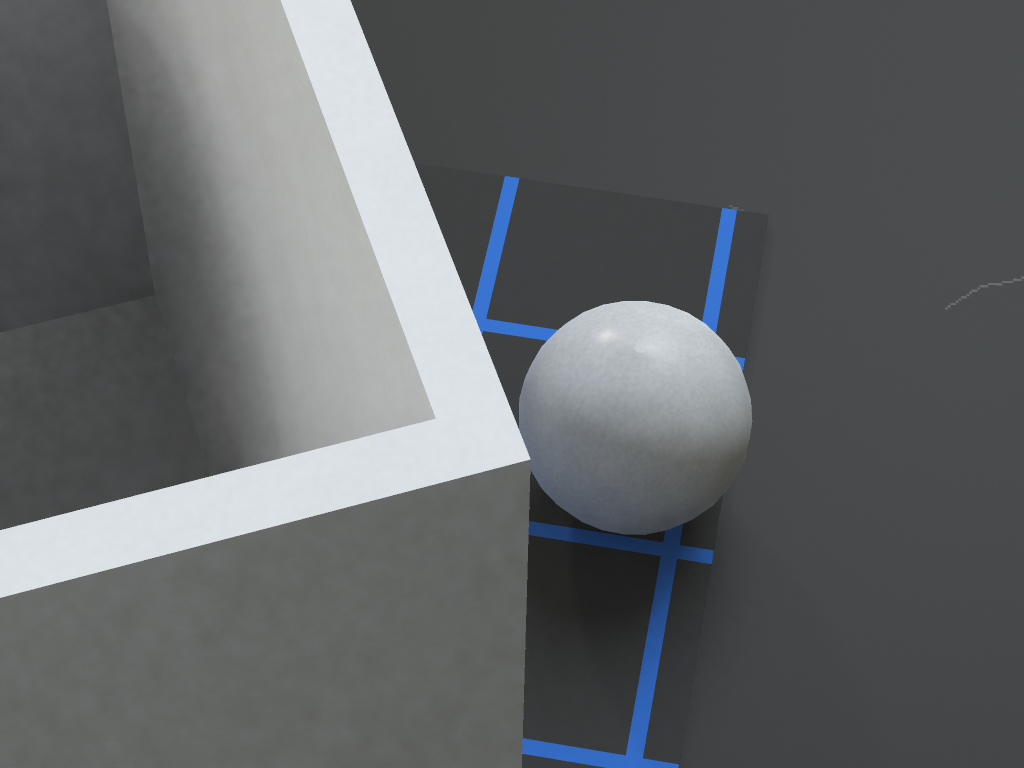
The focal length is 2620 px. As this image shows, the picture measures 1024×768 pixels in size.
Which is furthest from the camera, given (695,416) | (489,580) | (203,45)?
(695,416)

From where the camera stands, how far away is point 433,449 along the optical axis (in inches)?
7.92

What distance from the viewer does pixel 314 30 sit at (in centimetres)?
22.7

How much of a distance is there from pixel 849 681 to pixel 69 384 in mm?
148

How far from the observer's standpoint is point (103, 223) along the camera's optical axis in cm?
46.3

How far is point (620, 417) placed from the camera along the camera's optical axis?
16.85 inches

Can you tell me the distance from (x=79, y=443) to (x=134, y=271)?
3.4cm

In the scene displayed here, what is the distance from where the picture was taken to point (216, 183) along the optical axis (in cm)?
32.2

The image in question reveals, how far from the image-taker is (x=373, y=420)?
23.8 centimetres

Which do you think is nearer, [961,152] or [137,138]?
[137,138]

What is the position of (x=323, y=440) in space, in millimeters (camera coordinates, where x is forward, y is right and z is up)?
(280, -20, -6)

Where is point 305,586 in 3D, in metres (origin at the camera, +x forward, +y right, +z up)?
(0.205, -0.016, -0.016)

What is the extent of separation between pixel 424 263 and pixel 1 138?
0.241m

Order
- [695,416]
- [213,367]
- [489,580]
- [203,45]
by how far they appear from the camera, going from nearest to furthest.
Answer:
[489,580] < [203,45] < [213,367] < [695,416]

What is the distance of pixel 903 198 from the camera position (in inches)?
19.88

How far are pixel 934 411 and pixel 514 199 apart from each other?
9.0cm

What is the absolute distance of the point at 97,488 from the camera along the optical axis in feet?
1.503

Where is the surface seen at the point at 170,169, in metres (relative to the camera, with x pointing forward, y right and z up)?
(0.382, -0.050, 0.031)

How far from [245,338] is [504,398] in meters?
0.136

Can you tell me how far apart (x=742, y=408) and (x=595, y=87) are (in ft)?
0.348

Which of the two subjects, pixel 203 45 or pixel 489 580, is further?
pixel 203 45

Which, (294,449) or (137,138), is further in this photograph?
(137,138)

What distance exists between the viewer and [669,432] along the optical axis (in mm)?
428
